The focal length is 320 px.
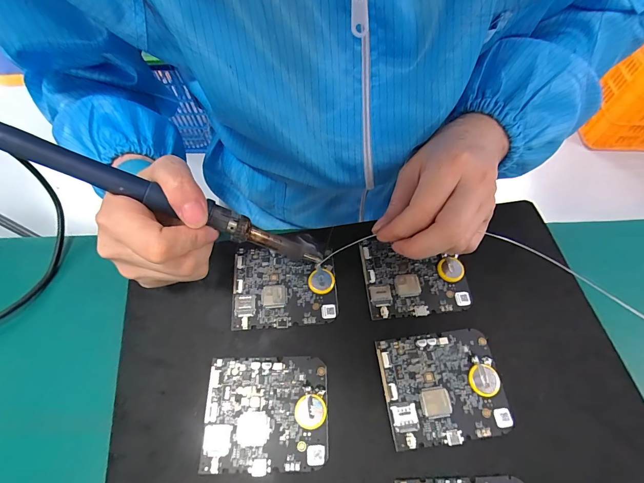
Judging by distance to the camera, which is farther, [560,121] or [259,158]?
[259,158]

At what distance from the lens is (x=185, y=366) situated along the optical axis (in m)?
0.225

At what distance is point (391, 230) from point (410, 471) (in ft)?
0.490

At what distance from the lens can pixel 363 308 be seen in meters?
0.243

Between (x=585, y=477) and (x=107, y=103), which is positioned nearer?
(x=585, y=477)

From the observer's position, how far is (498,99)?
0.826 ft

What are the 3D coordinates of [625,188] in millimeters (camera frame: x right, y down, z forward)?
(1351, -234, 1442)

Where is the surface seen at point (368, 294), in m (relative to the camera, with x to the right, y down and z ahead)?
(0.036, 0.040, 0.246)

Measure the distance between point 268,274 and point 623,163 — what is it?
1.877 metres

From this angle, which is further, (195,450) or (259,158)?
(259,158)

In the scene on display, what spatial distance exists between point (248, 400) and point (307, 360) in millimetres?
46

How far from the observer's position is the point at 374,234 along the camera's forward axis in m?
0.244

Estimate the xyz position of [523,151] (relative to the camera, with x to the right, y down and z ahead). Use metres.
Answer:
(0.162, -0.072, 0.260)

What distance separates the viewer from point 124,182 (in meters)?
0.190

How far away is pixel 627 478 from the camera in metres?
0.196

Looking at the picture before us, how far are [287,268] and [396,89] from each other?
15.6 cm

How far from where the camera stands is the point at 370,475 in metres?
0.195

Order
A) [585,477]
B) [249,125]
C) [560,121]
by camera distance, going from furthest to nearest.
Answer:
[249,125] > [560,121] > [585,477]

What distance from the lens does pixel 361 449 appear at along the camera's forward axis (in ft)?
0.661

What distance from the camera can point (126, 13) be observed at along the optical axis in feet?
0.776

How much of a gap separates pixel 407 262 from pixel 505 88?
6.07 inches

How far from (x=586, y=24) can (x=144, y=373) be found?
435 mm

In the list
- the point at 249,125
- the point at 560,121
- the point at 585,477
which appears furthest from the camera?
the point at 249,125
